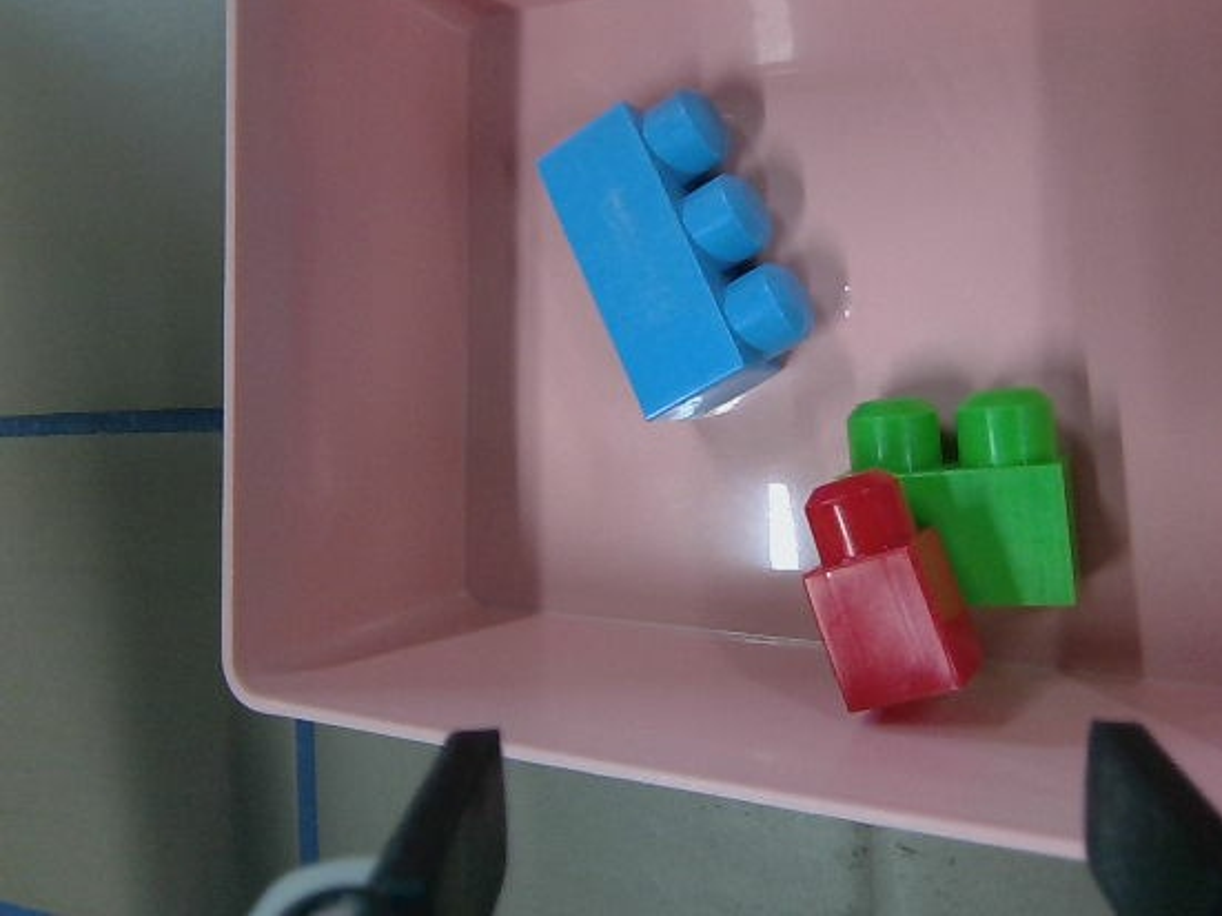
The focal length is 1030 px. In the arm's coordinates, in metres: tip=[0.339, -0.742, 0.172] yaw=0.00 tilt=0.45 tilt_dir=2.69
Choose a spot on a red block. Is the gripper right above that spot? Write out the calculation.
Red block: pixel (890, 611)
Spot straight below the gripper: (934, 641)
Gap right in the image ≈ -0.011 m
Gap up in the image ≈ 0.007 m
Image right, in the arm's axes = (cos(yaw), sin(yaw)) = (cos(0.00), sin(0.00)) = (1.000, 0.000)
Image up, in the arm's axes = (-sin(yaw), cos(yaw)) = (0.000, 1.000)
Move = gap right × image right + gap up × image up = -0.011 × (1.000, 0.000) + 0.007 × (0.000, 1.000) = (-0.011, 0.007) m
Goal = tip + move = (0.339, -0.742) + (-0.011, 0.007) = (0.328, -0.735) m
Distance to move = √((-0.011)² + 0.007²) = 0.013 m
Lined up (within 0.02 m)? 0.013 < 0.02, so yes
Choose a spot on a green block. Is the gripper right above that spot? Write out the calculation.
Green block: pixel (999, 506)
Spot straight below the gripper: (934, 641)
Gap right in the image ≈ 0.013 m
Gap up in the image ≈ 0.032 m
Image right, in the arm's axes = (cos(yaw), sin(yaw)) = (cos(0.00), sin(0.00)) = (1.000, 0.000)
Image up, in the arm's axes = (-sin(yaw), cos(yaw)) = (0.000, 1.000)
Move = gap right × image right + gap up × image up = 0.013 × (1.000, 0.000) + 0.032 × (0.000, 1.000) = (0.013, 0.032) m
Goal = tip + move = (0.339, -0.742) + (0.013, 0.032) = (0.352, -0.710) m
Distance to move = √(0.013² + 0.032²) = 0.035 m
Lined up (within 0.02 m)? 0.035 ≥ 0.02, so no
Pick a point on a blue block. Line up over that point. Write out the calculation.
Blue block: pixel (662, 233)
Spot straight below the gripper: (934, 641)
Gap right in the image ≈ -0.083 m
Gap up in the image ≈ 0.116 m
Image right, in the arm's axes = (cos(yaw), sin(yaw)) = (cos(0.00), sin(0.00)) = (1.000, 0.000)
Image up, in the arm's axes = (-sin(yaw), cos(yaw)) = (0.000, 1.000)
Move = gap right × image right + gap up × image up = -0.083 × (1.000, 0.000) + 0.116 × (0.000, 1.000) = (-0.083, 0.116) m
Goal = tip + move = (0.339, -0.742) + (-0.083, 0.116) = (0.256, -0.626) m
Distance to move = √((-0.083)² + 0.116²) = 0.143 m
Lined up to begin with (within 0.02 m)? 0.143 ≥ 0.02, so no
